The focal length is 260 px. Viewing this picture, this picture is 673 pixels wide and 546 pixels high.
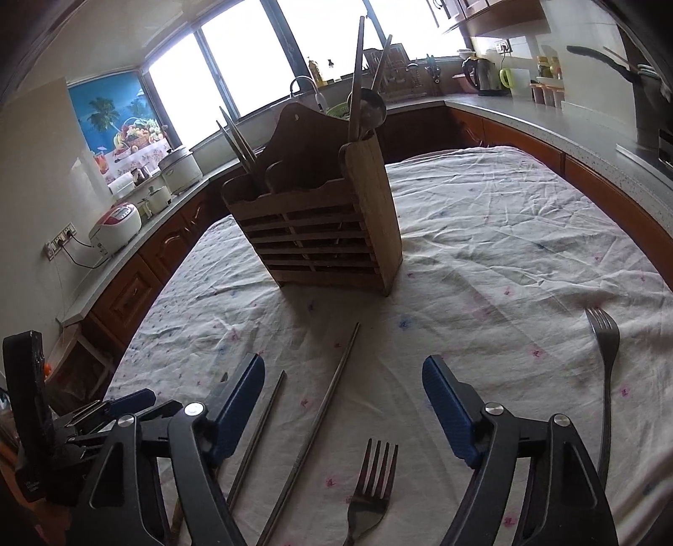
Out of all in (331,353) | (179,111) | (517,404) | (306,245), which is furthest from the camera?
(179,111)

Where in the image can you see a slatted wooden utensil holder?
(328,235)

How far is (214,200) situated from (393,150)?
108.9cm

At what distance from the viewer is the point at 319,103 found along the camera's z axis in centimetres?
136.2

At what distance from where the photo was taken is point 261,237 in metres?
0.253

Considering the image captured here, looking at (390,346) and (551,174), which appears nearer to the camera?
(390,346)

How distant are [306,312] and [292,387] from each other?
8.2cm

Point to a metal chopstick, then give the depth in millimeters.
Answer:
(317,421), 167 millimeters

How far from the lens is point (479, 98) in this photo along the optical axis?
2.707 feet

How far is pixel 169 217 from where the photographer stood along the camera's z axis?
106.5 cm

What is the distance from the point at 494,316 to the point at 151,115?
274.7cm

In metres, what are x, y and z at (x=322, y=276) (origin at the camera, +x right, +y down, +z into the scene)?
(-0.019, -0.012, 0.260)

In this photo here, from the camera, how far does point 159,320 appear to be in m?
0.360

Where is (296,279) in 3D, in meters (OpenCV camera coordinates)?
(-0.050, -0.010, 0.283)

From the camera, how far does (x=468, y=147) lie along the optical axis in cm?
89.1

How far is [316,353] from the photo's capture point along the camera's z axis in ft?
0.705

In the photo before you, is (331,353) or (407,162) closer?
(331,353)

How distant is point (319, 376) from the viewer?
198 mm

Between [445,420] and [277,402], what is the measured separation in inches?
5.79
